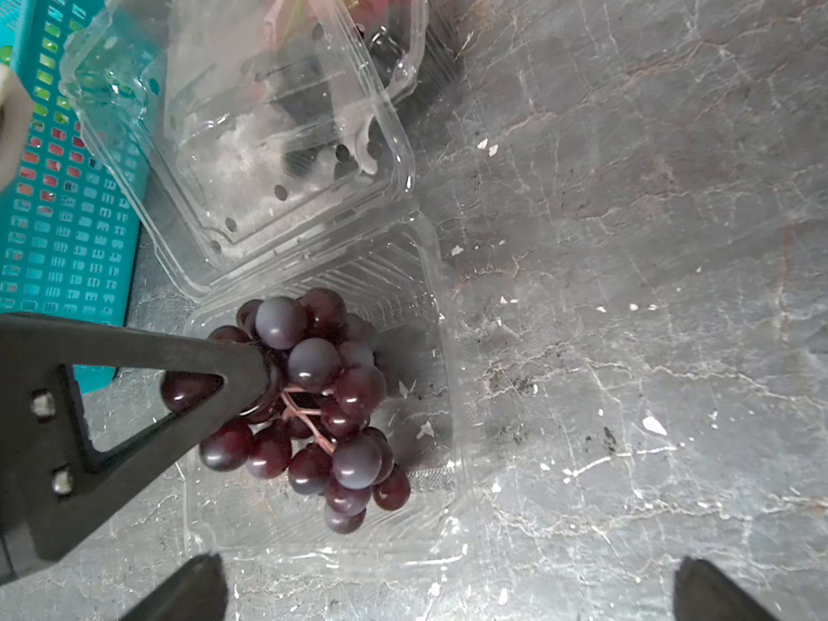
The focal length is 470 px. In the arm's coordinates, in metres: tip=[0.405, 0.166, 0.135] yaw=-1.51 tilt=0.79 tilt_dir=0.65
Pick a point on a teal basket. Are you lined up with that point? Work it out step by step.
Teal basket: pixel (30, 250)
Where the gripper would land if lowered straight down: (598, 485)
Gap right in the picture ≈ -0.360 m
Gap up in the picture ≈ 0.126 m
Picture right, in the arm's axes = (cos(yaw), sin(yaw)) = (cos(-1.51), sin(-1.51)) = (0.061, -0.998)
Picture up, in the arm's axes = (-sin(yaw), cos(yaw)) = (0.998, 0.061)
Move = gap right * picture right + gap up * picture up = -0.360 * (0.061, -0.998) + 0.126 * (0.998, 0.061) = (0.104, 0.367) m
Goal = tip + move = (0.405, 0.166) + (0.104, 0.367) = (0.509, 0.533) m
Distance to move = sqrt(0.104^2 + 0.367^2) = 0.381 m
Lined up (within 0.02 m)? 0.381 >= 0.02, so no
